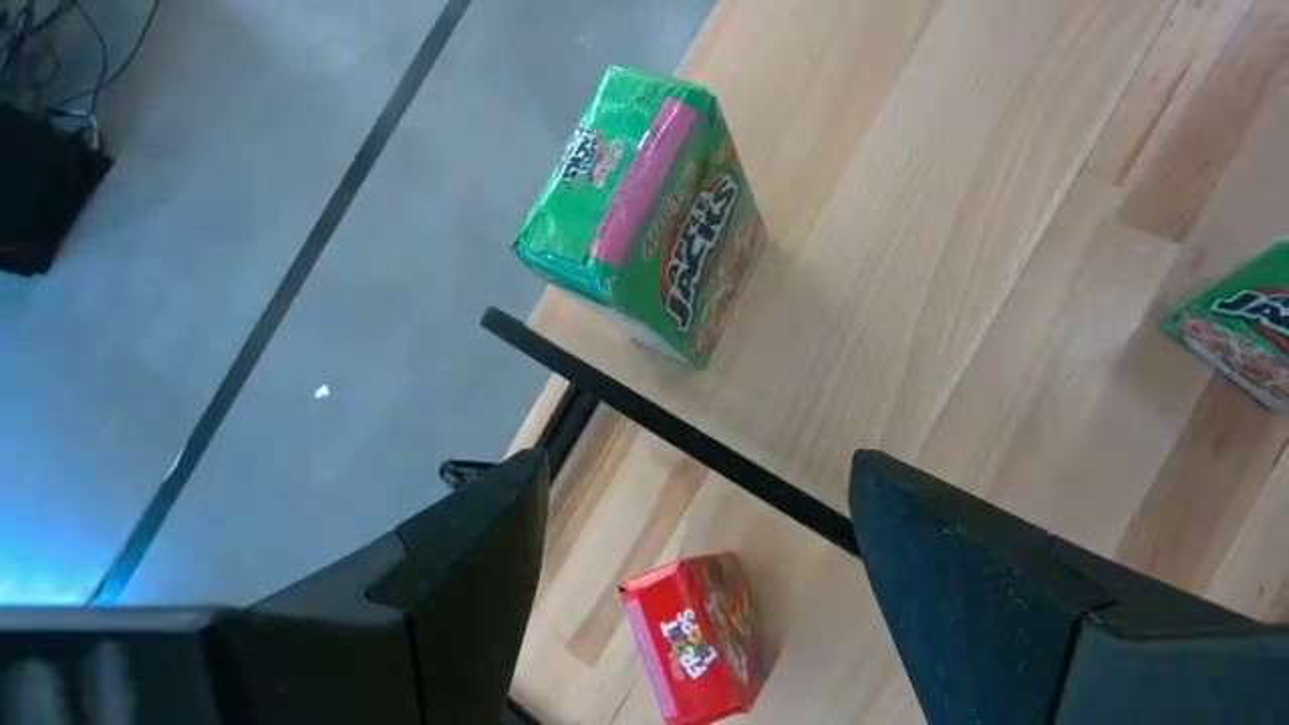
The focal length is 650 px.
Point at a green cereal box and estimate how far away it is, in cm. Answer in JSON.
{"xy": [641, 234], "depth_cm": 20.0}
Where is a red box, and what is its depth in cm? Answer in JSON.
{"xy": [691, 615], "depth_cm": 30.8}
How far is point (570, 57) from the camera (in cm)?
161.5
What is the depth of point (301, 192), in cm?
181.5
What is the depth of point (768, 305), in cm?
30.1
